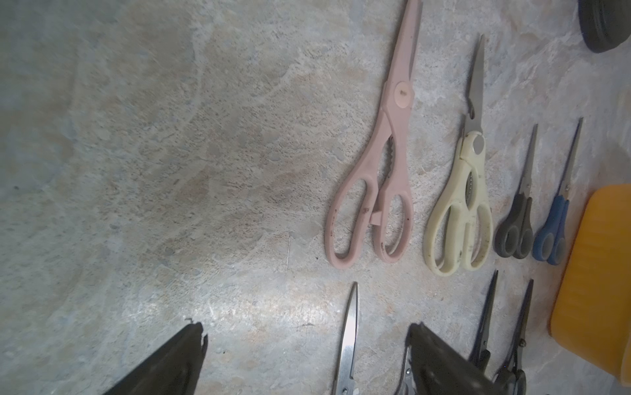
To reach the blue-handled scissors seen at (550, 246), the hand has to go right.
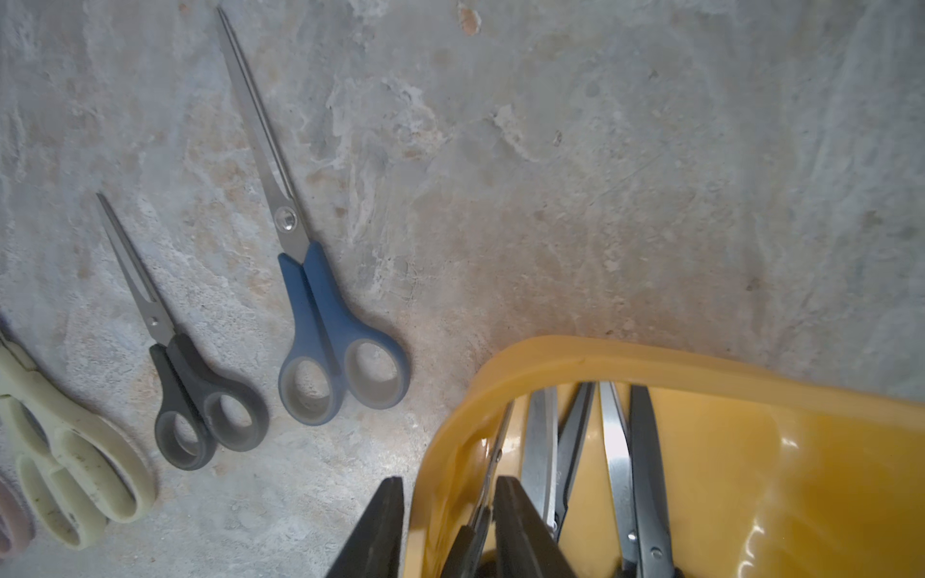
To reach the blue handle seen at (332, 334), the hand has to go left.
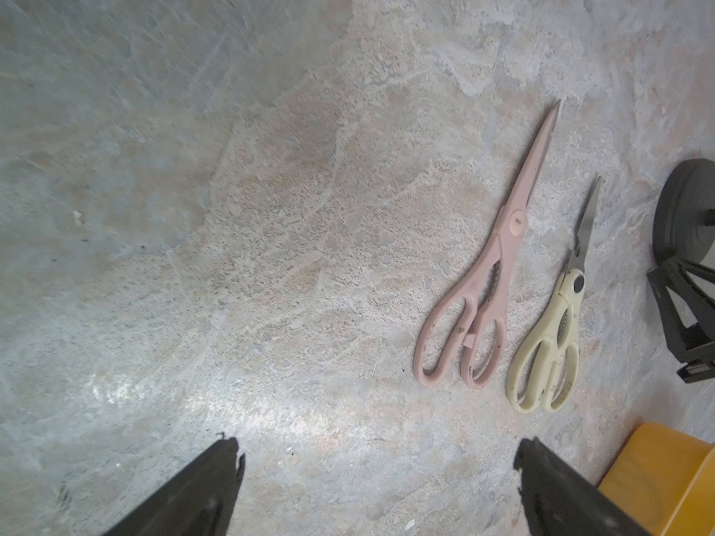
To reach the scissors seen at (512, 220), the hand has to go right.
